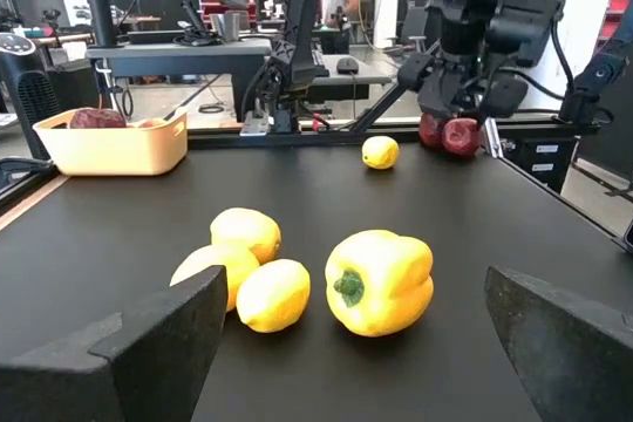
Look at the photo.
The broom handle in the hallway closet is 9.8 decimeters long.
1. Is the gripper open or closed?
It is open.
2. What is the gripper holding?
Nothing.
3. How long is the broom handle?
The broom handle is 9.8 decimeters long.
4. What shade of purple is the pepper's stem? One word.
Green
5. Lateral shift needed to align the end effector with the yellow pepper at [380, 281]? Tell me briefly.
My estimate is 30 mm right.
